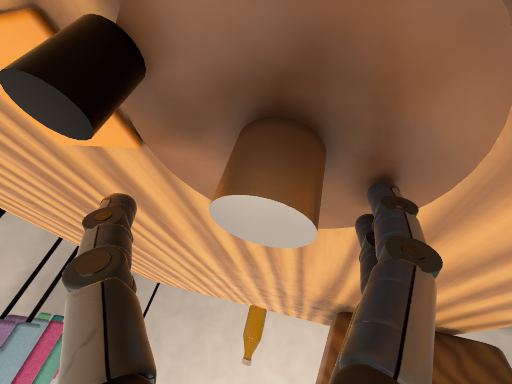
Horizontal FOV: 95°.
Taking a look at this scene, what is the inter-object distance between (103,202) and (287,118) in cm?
9.1

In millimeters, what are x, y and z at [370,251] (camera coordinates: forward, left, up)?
(98, -48, -25)

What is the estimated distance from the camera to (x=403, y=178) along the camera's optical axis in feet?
0.355

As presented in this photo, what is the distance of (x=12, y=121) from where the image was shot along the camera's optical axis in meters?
0.205

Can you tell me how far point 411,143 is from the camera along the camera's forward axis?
3.61 inches

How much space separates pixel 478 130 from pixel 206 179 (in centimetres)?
13.2

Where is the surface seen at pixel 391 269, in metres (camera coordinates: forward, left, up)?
(0.063, -0.037, -0.021)

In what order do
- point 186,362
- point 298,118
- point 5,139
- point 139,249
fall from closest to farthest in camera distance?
point 298,118 → point 5,139 → point 139,249 → point 186,362

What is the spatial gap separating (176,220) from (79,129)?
0.245 meters

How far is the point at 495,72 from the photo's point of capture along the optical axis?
0.216 feet

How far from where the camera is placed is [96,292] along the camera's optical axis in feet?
0.210

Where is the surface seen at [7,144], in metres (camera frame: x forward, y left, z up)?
(0.246, 0.263, 0.050)

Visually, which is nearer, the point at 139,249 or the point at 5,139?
the point at 5,139

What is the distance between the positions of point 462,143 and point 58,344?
114.67 inches

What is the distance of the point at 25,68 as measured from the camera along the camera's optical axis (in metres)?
0.062

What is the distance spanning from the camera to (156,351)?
3772 mm

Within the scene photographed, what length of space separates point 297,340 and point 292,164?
13.535ft

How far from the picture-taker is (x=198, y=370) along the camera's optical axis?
3516mm

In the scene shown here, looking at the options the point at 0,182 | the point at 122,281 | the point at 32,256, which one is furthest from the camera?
the point at 32,256

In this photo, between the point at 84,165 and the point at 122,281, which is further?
the point at 84,165

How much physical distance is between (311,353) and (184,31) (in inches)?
163.64

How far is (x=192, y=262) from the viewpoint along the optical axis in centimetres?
50.6

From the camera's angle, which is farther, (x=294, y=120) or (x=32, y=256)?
(x=32, y=256)
